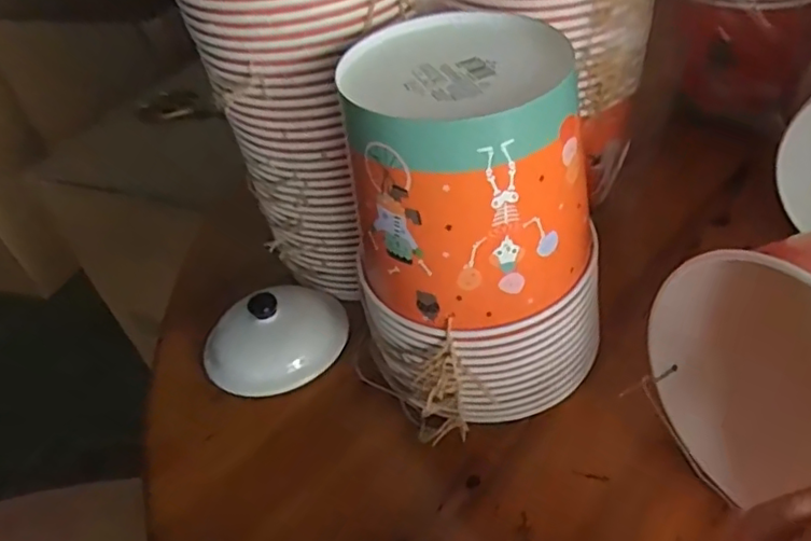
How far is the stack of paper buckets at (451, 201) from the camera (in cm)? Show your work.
Edges: (448, 13), (498, 422)
True size ≈ 26.1 cm
Size in the image = √((498 - 448)² + (422 - 13)²) = 412 px
Focal length ≈ 660 px
Distance from the camera = focal length × true size / size in the image = 660 × 26.1 / 412 = 41.8 cm
